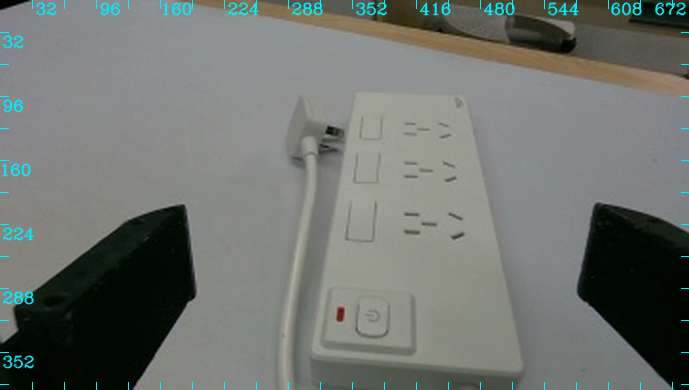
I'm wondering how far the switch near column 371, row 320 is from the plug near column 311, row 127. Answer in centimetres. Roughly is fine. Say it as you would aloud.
fourteen centimetres
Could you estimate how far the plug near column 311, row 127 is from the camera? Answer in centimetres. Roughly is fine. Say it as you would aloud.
twenty-seven centimetres
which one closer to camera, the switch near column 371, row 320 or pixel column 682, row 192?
the switch near column 371, row 320
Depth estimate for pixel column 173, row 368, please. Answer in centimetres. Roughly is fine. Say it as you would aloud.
nineteen centimetres
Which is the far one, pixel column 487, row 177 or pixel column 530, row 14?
pixel column 530, row 14
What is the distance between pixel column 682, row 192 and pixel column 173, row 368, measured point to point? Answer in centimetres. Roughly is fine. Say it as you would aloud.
thirty-two centimetres
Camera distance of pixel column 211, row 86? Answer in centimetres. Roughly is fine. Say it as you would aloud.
thirty-eight centimetres
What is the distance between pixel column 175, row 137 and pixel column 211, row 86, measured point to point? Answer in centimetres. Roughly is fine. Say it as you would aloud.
eight centimetres
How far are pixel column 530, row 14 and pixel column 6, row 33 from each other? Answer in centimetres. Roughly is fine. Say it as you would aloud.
one hundred thirty-two centimetres
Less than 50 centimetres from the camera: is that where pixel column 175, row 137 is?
yes
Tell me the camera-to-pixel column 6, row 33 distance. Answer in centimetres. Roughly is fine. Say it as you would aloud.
forty-eight centimetres
